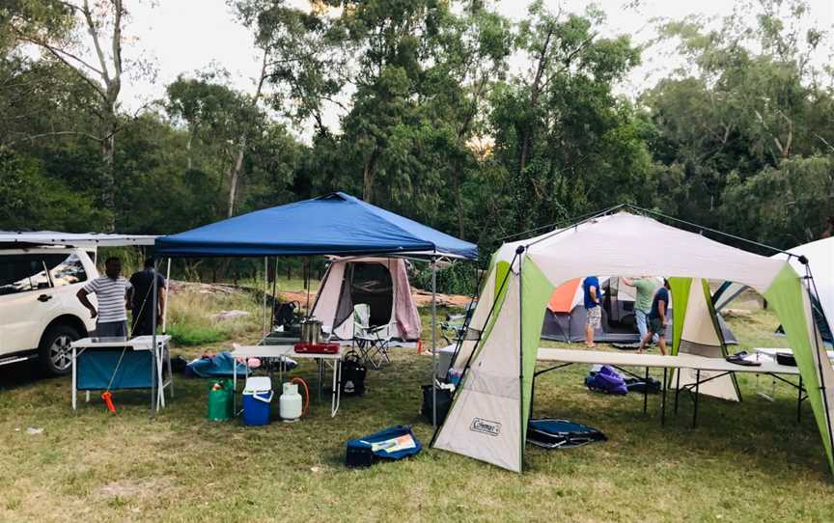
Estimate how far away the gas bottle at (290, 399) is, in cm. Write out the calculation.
Edge pixels: (290, 381), (290, 421)
Physical span ~ 37.4 cm
Apparent span = 421 - 381 = 40 px
Focal length ~ 600 px
Distance = focal length * physical span / apparent span = 600 * 37.4 / 40 = 561.0 cm
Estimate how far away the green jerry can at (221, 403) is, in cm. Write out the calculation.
Edge pixels: (220, 380), (220, 421)
Physical span ~ 38.7 cm
Apparent span = 421 - 380 = 41 px
Distance = focal length * physical span / apparent span = 600 * 38.7 / 41 = 566.3 cm
